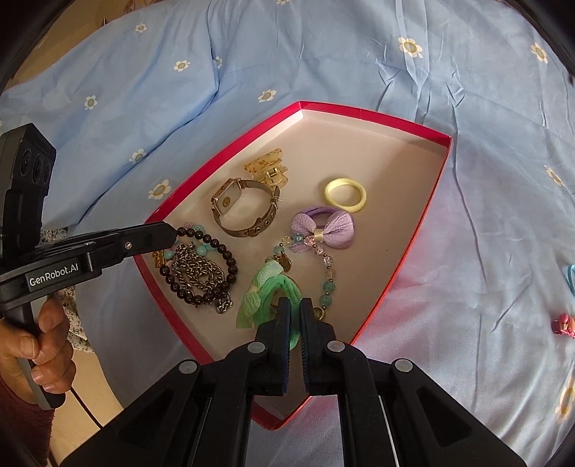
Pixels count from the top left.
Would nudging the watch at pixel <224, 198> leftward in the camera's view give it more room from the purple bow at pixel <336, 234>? yes
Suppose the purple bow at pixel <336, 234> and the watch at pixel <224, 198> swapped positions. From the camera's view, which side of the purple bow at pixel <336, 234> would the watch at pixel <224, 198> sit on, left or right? right
